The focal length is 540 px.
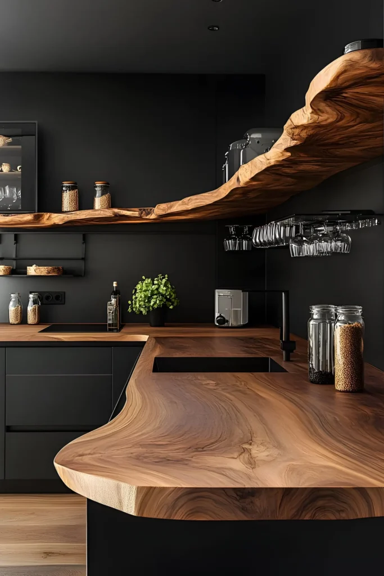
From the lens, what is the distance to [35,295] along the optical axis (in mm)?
3533

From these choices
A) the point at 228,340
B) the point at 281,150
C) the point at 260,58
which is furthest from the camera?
the point at 260,58

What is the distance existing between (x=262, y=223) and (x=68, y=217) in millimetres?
1281

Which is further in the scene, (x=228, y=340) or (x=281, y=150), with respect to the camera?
(x=228, y=340)

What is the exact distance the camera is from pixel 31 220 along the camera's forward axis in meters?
3.39

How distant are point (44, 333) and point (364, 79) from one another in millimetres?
2419

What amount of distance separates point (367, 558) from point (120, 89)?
10.9 ft

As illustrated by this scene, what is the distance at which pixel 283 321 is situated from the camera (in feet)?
7.07

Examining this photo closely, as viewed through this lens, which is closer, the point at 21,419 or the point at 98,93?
the point at 21,419

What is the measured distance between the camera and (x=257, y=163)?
1883 millimetres

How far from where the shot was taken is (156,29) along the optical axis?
289cm

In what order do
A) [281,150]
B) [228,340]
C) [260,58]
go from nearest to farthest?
[281,150] < [228,340] < [260,58]

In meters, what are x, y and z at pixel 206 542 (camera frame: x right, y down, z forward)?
(0.03, 0.48, 1.02)

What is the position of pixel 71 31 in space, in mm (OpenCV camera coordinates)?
(-659, -1399, 2924)

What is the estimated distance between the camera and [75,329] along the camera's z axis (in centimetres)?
329

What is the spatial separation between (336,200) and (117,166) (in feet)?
6.04

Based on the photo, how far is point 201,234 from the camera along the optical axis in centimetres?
369

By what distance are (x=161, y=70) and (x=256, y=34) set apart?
0.83 m

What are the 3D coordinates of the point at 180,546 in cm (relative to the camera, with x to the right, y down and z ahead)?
(-2, 49, 102)

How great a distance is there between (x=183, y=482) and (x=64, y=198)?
2949 millimetres

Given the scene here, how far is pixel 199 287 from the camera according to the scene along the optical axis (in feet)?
12.1

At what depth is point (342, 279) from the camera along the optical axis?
7.30 feet

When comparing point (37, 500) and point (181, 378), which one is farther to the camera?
point (37, 500)
